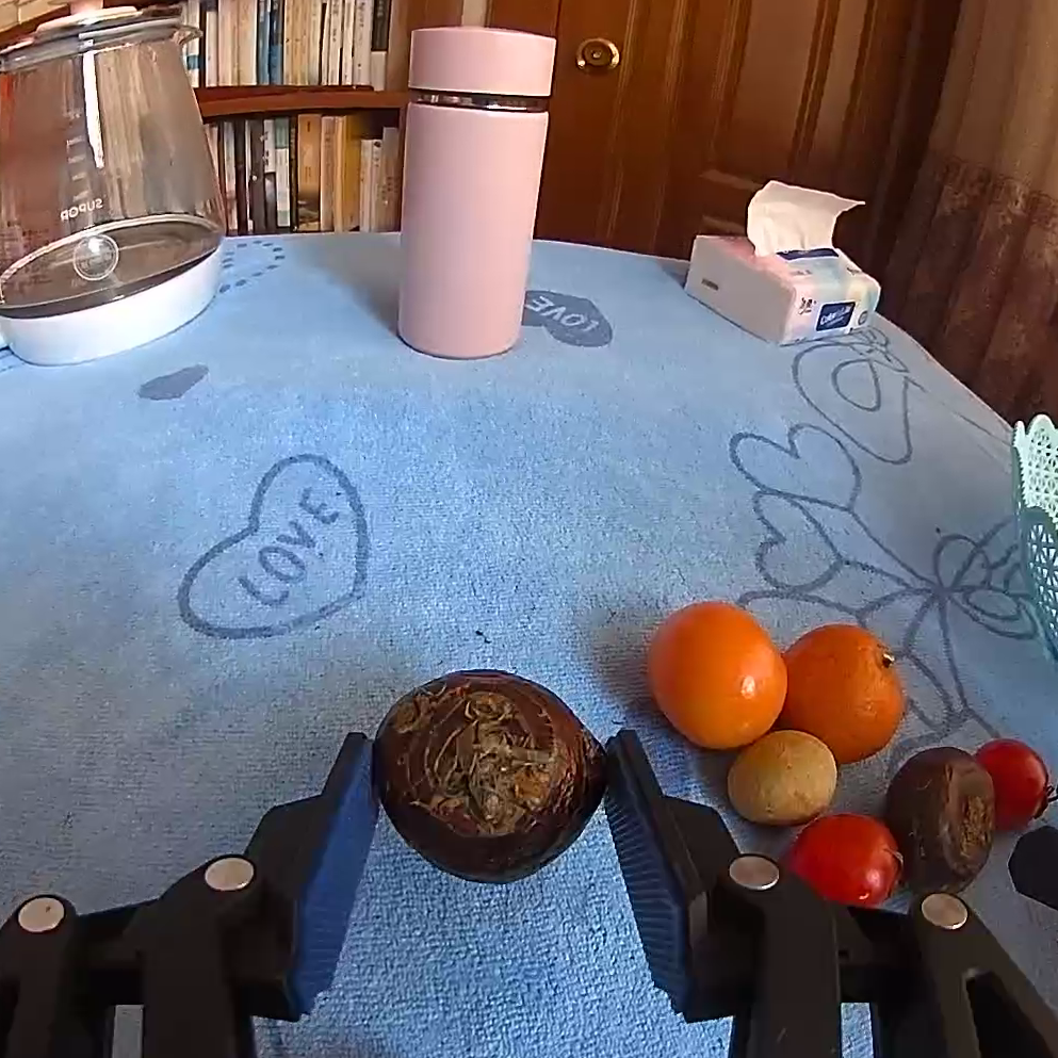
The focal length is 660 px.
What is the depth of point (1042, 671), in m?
0.20
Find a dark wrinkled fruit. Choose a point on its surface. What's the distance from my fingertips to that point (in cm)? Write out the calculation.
Where the fingertips would meet: at (490, 751), depth ~ 13.1 cm
Dark wrinkled fruit: at (488, 774), depth ~ 10.6 cm
Forward = object depth - fingertip depth = 10.6 - 13.1 = -2.5 cm
Right of the fingertips ~ 0.0 cm
Down from the fingertips ~ -0.2 cm
Distance = sqrt(forward**2 + right**2 + down**2) = sqrt((-2.5)**2 + 0.0**2 + (-0.2)**2) = 2.5 cm
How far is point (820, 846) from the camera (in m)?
0.13
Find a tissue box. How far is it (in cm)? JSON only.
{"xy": [814, 293], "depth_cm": 36.0}
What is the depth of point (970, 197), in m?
0.65
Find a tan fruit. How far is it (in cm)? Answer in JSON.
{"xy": [784, 779], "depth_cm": 14.3}
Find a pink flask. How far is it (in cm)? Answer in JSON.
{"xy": [476, 81], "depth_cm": 21.4}
